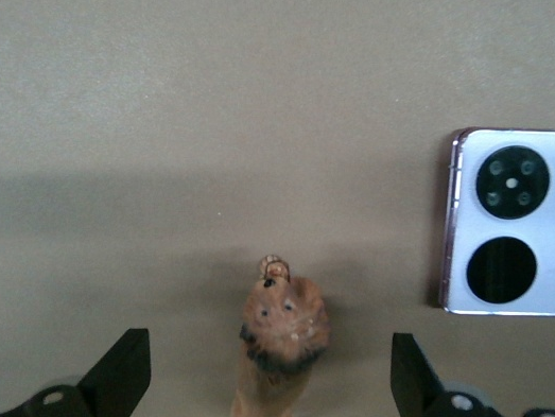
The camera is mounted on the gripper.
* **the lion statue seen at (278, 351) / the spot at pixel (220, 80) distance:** 5 in
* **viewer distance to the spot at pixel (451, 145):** 7 in
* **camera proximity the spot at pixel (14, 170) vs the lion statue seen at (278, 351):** The lion statue seen at (278, 351)
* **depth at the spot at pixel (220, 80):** 7 in
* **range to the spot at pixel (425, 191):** 7 in
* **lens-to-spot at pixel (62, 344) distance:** 8 in
